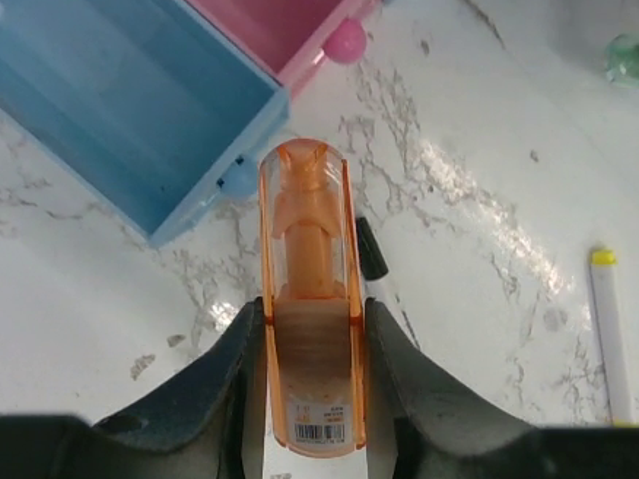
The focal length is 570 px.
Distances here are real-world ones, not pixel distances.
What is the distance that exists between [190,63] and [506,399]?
0.767ft

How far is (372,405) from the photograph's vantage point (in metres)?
0.109

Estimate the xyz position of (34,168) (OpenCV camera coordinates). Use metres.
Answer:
(-0.136, -0.034, 0.272)

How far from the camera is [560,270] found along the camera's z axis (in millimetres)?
298

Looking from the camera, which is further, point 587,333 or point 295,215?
point 587,333

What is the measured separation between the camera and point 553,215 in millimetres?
295

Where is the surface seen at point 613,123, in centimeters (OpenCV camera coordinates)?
(15.3, -6.0, 29.4)

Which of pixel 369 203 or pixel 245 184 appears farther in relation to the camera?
pixel 369 203

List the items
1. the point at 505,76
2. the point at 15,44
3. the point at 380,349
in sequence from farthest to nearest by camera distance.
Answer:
the point at 505,76 → the point at 15,44 → the point at 380,349

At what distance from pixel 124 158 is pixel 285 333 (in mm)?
172

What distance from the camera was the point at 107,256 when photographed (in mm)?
278

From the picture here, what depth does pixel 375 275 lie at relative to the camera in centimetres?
28.0

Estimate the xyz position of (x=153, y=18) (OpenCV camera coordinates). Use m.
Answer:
(-0.078, -0.104, 0.268)

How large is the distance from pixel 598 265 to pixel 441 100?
11.7 cm

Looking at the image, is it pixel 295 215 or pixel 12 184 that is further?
pixel 12 184

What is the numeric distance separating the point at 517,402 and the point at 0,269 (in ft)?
0.884

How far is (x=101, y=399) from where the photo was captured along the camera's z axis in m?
0.283

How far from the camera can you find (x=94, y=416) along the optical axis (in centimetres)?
28.3

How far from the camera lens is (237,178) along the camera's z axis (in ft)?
0.775

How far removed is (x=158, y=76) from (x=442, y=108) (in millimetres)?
139

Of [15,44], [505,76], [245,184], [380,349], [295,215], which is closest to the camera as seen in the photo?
[380,349]

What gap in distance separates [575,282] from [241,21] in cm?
21.5

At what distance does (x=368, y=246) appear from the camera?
0.280 m
